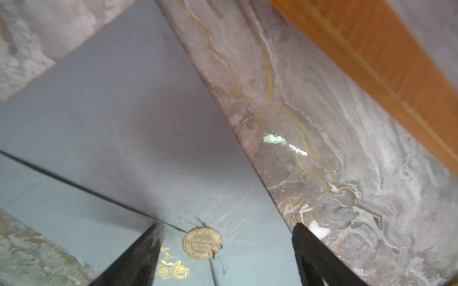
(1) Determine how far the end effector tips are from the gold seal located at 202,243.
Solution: Right now, the gold seal located at 202,243 is 2.3 cm from the gripper tips.
